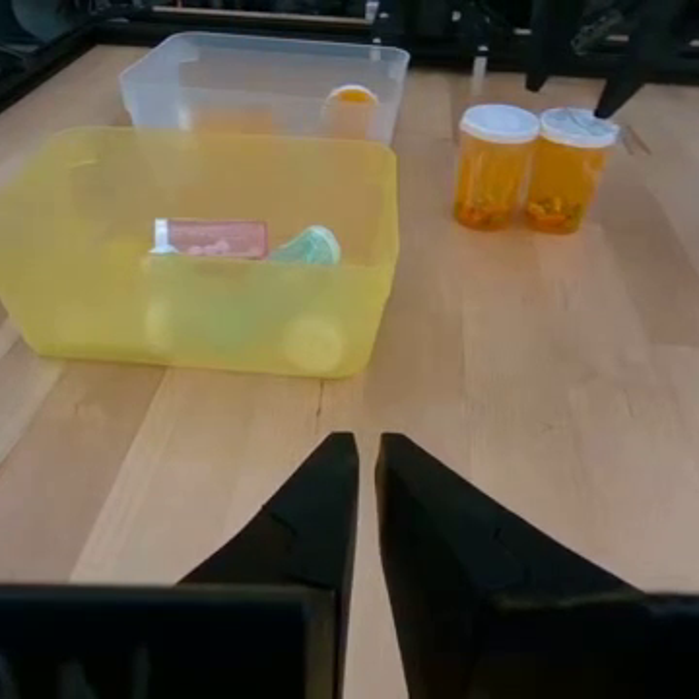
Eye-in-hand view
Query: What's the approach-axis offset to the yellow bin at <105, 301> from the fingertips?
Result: Something like 17.3 cm.
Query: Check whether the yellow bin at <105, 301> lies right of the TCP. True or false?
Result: false
